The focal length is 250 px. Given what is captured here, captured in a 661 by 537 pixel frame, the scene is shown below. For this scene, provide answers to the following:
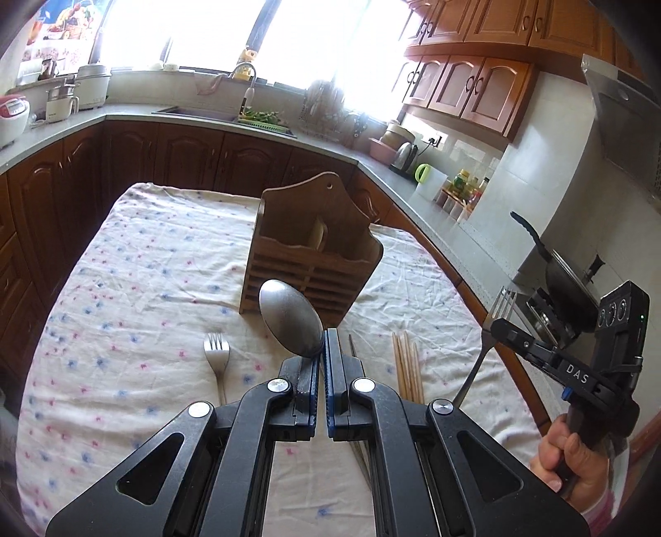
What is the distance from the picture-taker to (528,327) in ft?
1.526

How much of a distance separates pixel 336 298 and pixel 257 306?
0.099 m

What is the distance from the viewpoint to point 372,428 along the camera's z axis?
0.200 ft

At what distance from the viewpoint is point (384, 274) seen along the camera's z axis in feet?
1.692

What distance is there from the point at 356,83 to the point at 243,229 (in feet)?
5.957

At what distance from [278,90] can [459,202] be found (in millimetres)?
1308

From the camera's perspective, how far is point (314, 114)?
4.528ft

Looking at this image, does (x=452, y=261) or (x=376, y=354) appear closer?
(x=376, y=354)

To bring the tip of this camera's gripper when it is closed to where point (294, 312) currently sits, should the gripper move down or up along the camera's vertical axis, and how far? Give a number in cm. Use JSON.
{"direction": "up", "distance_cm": 1.9}

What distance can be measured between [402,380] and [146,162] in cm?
140.7

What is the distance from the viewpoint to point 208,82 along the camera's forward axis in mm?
1204

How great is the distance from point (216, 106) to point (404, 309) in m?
1.668

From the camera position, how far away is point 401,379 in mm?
314

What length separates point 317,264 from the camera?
0.917 feet

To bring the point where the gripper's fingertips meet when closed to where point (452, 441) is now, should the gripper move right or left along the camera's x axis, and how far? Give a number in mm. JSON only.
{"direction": "right", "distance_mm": 34}

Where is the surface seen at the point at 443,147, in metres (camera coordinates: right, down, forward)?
(0.819, -0.811, 1.386)

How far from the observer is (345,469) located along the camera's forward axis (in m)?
0.198

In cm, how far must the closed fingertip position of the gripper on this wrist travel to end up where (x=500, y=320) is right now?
16.5

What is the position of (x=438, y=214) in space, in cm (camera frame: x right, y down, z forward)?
(50.6, -23.9, 96.9)

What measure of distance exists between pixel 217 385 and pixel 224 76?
5.776 ft

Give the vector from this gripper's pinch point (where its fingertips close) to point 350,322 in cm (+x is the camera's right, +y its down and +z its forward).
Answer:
(4.9, 4.2, 24.2)

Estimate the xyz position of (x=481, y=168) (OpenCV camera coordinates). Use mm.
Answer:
(886, -557, 1094)

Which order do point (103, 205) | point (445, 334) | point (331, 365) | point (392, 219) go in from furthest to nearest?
point (103, 205) > point (392, 219) > point (445, 334) > point (331, 365)

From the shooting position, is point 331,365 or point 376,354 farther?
point 376,354

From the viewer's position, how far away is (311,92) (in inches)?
51.70

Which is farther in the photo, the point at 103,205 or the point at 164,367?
the point at 103,205

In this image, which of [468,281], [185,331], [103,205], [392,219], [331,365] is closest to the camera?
[331,365]
